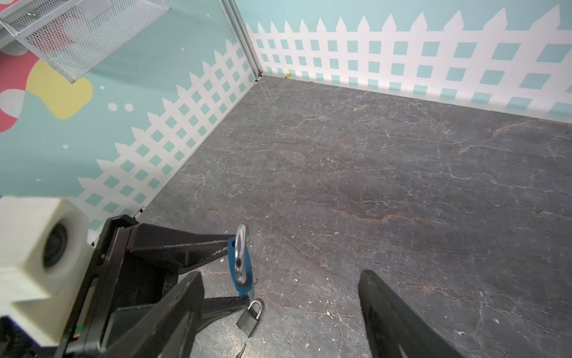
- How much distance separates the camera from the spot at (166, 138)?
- 67.2cm
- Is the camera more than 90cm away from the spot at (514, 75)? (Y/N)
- N
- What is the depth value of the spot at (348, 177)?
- 44.3cm
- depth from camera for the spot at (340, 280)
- 34.8cm
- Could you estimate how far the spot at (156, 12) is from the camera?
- 44.1cm
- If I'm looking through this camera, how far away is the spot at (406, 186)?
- 39.3cm
